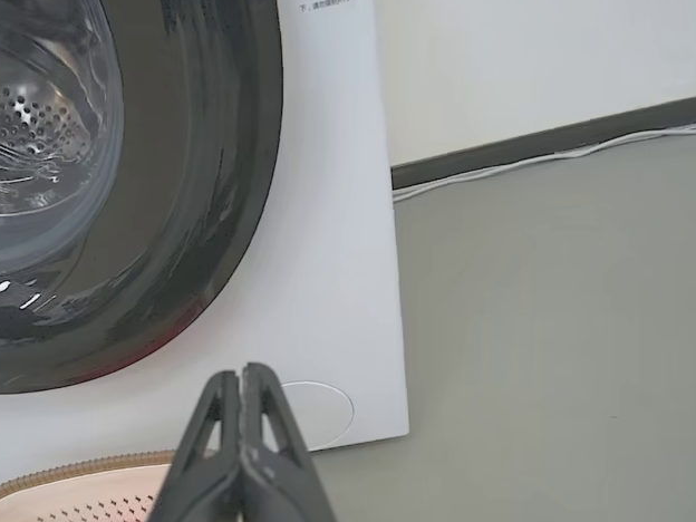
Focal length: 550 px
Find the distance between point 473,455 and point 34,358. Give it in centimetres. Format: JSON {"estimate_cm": 44.9}
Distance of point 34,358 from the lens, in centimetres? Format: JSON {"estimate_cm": 40.7}
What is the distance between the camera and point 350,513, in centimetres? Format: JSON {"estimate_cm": 55.8}
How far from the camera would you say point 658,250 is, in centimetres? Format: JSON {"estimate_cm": 80.2}
